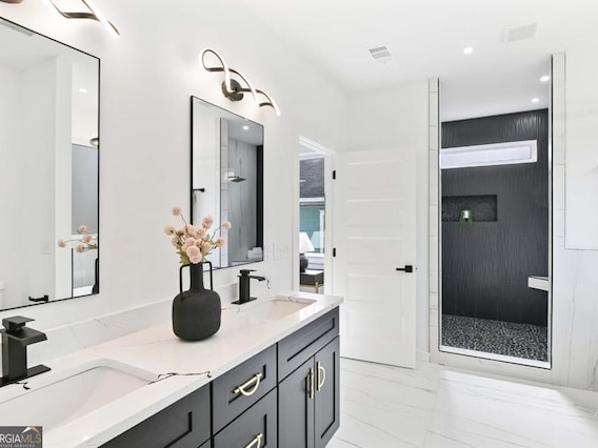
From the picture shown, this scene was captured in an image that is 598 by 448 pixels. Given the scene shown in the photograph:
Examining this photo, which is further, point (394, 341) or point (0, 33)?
point (394, 341)

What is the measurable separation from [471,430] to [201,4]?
9.99ft

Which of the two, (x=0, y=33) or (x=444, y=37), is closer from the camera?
(x=0, y=33)

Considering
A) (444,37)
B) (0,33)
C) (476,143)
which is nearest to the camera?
(0,33)

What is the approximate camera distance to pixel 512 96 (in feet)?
12.0

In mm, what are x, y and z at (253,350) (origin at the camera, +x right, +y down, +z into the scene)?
(-166, 464, 1271)

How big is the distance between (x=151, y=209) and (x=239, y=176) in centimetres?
68

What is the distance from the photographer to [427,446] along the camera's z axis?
6.86 feet

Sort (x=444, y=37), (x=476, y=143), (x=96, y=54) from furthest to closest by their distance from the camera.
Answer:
1. (x=476, y=143)
2. (x=444, y=37)
3. (x=96, y=54)

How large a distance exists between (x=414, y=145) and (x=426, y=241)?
96cm

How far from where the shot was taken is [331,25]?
242cm

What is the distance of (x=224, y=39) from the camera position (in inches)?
79.9

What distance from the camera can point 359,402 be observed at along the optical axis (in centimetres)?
263

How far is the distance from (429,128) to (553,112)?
1.00 m

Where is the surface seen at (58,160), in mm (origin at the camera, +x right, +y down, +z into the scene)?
(-843, -224, 1252)

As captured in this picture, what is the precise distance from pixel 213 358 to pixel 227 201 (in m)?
1.07

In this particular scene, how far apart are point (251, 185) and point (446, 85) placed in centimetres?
245

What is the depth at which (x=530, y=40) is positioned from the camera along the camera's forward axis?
2573mm

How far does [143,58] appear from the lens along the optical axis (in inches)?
61.2

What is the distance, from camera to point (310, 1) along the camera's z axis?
2.15m

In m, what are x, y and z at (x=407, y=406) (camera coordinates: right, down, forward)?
(0.82, 1.37, 2.56)

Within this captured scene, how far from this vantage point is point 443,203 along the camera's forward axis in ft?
15.8
